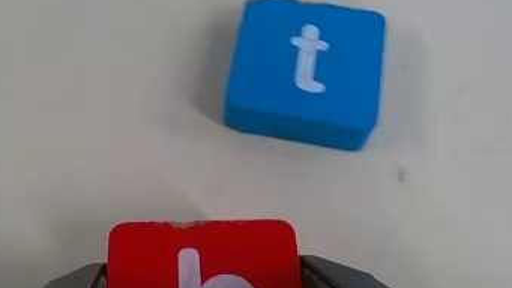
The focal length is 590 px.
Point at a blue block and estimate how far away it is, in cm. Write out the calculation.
Location: (307, 66)
Opposite edges: (233, 59), (380, 84)
Size in the image = √((380 - 233)² + (84 - 59)²) = 149 px
Physical size ≈ 3.2 cm
Distance from the camera = focal length · physical size / size in the image = 590 · 3.2 / 149 = 12.7 cm
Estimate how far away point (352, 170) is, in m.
0.13
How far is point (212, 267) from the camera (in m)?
0.10
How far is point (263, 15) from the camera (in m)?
0.13
